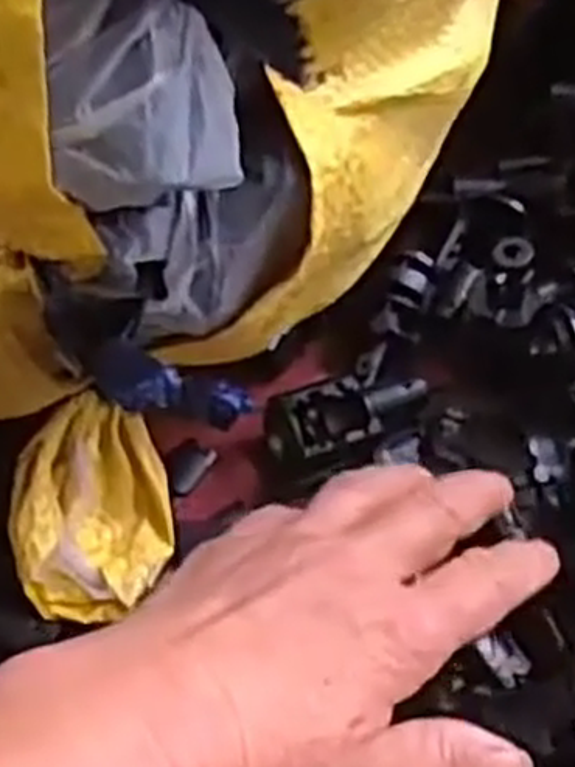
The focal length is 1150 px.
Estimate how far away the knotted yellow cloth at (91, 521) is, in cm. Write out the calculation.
Endpoints: (91, 391), (91, 624)
Actual size ≈ 7.0 cm
Size in pixels = 624 - 391 = 233 px
Depth = focal length · actual size / size in pixels = 1150 · 7.0 / 233 = 34.5 cm
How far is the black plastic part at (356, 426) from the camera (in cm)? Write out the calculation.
Endpoints: (266, 447), (429, 393)
Actual size ≈ 5.6 cm
Size in pixels = √((429 - 266)² + (447 - 393)²) = 172 px
Depth = focal length · actual size / size in pixels = 1150 · 5.6 / 172 = 37.4 cm
